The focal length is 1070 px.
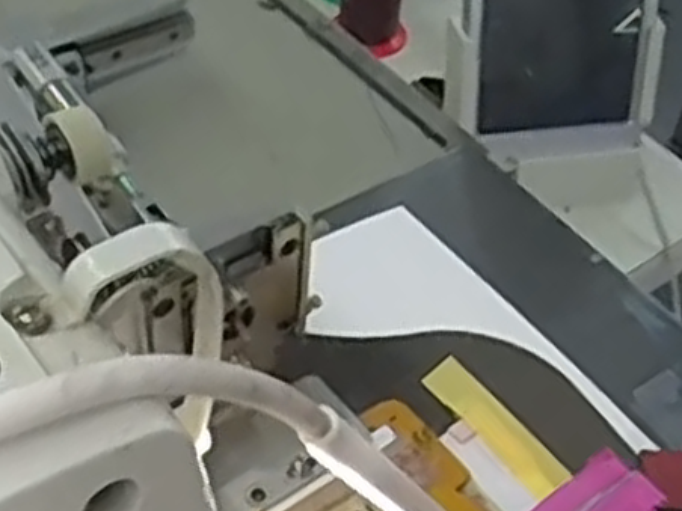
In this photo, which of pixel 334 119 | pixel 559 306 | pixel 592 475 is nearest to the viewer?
pixel 592 475

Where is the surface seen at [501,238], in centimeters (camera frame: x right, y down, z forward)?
(9.6, -1.0, 63.5)

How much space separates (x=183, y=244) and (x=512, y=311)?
1.228 ft

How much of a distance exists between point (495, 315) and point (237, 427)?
6.62 inches

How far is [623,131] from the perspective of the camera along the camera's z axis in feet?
2.728

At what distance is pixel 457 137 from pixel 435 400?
0.774 feet

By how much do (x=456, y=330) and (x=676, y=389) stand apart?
12.3 cm

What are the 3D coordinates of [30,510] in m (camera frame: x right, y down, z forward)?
(-0.061, 0.050, 0.211)

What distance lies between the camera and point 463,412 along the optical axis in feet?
1.759

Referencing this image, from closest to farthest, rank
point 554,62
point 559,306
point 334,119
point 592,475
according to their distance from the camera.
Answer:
point 592,475 < point 559,306 < point 334,119 < point 554,62

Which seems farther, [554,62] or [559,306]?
[554,62]

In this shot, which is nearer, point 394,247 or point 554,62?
point 394,247

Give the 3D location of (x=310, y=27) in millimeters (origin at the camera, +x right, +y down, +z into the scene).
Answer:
(-21, -163, 801)

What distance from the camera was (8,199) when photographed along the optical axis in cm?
28.0

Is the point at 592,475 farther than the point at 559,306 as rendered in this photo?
No

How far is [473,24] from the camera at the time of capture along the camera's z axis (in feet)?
2.557

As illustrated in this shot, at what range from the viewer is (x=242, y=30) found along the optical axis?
76.8cm

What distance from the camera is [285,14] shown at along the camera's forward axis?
80.2 cm

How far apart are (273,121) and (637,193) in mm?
306

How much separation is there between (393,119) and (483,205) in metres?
0.111

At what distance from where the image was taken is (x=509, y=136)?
806 mm

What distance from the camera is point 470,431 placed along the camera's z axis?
1.734ft

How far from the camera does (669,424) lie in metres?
0.548
